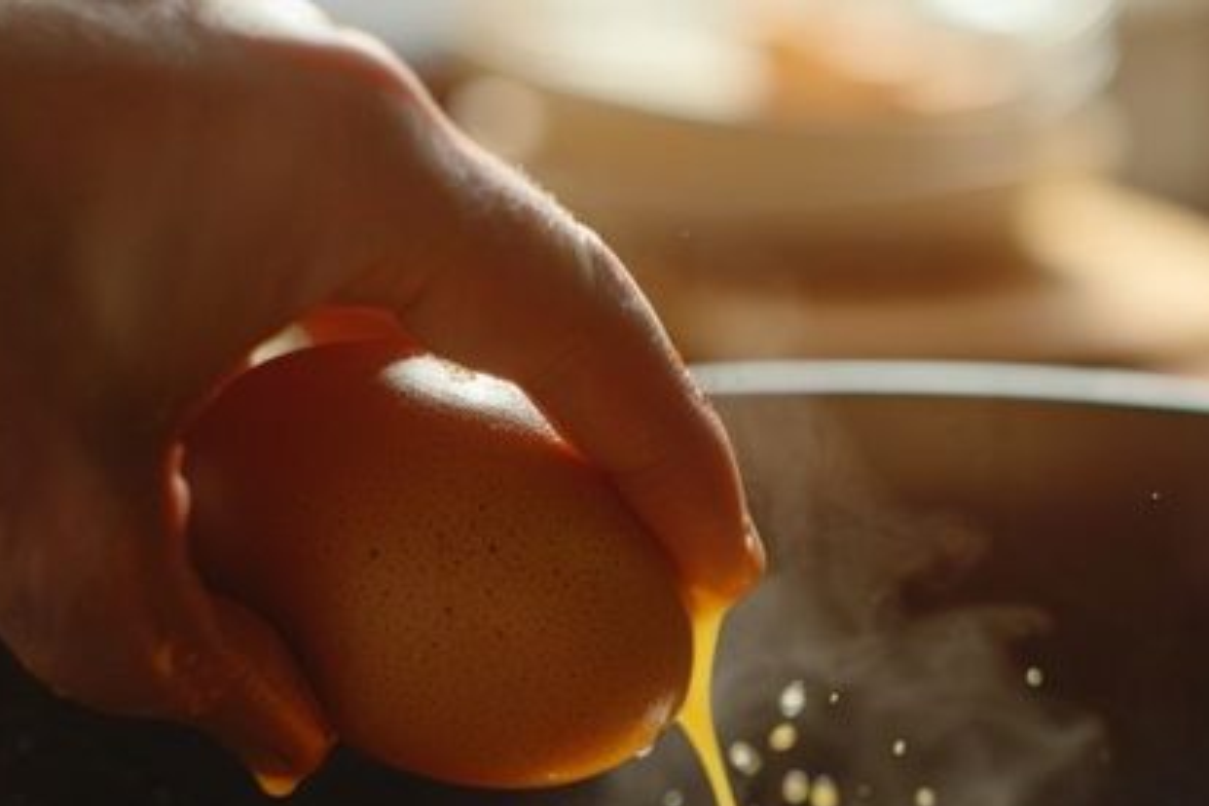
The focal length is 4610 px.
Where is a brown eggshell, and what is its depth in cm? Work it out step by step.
Pixel: (436, 565)
Edge pixels: (220, 395), (658, 731)
Size in the image = √((658 - 220)² + (731 - 395)²) = 552 px
Real size ≈ 5.3 cm
Depth = focal length · real size / size in the image = 4610 · 5.3 / 552 = 44.3 cm
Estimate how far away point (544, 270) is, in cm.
42.8
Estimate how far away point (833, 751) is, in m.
0.548
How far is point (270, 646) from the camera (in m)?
0.448
